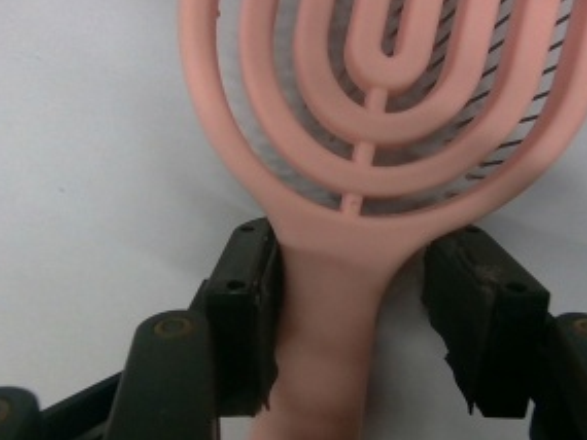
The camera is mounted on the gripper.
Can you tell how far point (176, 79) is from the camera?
around 11.0cm
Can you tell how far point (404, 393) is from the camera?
around 11.2cm
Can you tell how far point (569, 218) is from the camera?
around 10.8cm
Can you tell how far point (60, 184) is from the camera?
around 11.2cm
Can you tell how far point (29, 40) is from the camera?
around 11.1cm
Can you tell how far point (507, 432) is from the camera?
around 11.2cm
